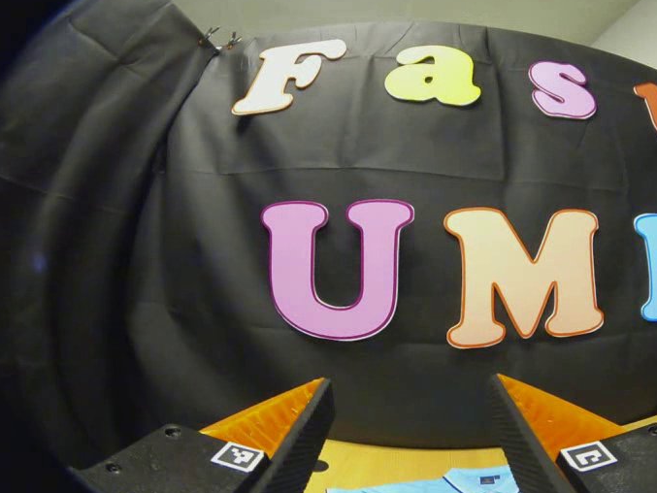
If you stretched a string from the wooden table near (366, 461) straight to point (298, 230), how long would it be (mm)? Reply in plain English.
Answer: The wooden table near (366, 461) and point (298, 230) sit about 560 millimeters from each other.
If I'm looking through this camera, how far away is the wooden table near (366, 461) (mm)? Reply in plain English.
Answer: From the look of it, the wooden table near (366, 461) is 496 millimeters from the camera.
Between point (270, 164) and point (503, 422), what's the distance (mm)? Reply in plain English.
Answer: Point (270, 164) and point (503, 422) are 685 millimeters apart.
When you look at this photo, can you tell me which of the two, point (503, 422) or point (431, 240), is positioned farther away from the camera that took it? Reply in plain English.
Answer: Between point (503, 422) and point (431, 240), the object deeper in the scene is point (431, 240).
Less than 350 millimeters from the camera: is that where point (335, 60) is? True or false?
Answer: False
Report the depth value at point (367, 296). In mm, please. Reply in plain English.
Answer: The image puts point (367, 296) at a depth of 559 millimeters.
Say the depth of point (554, 250). In mm, please. Reply in plain English.
Answer: The distance from the camera to point (554, 250) comes out to 471 millimeters.
Distance, point (431, 240) to point (367, 296) (mm)? Reply in plain English.
Answer: The distance separating point (431, 240) and point (367, 296) is roughly 168 millimeters.
